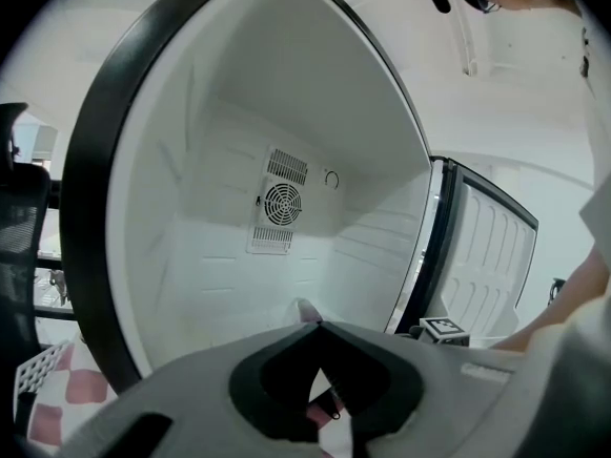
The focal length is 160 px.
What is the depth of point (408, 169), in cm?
28.5
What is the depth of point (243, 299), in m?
0.305
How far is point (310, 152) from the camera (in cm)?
31.0
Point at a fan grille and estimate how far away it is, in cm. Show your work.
Position in the image: (283, 199)
Edges: (282, 184), (282, 225)
Size in the image = 225 - 184 = 41 px
Actual size ~ 8.2 cm
Distance = focal length * actual size / size in the image = 160 * 8.2 / 41 = 32.0 cm
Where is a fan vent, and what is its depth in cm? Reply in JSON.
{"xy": [283, 165], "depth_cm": 28.3}
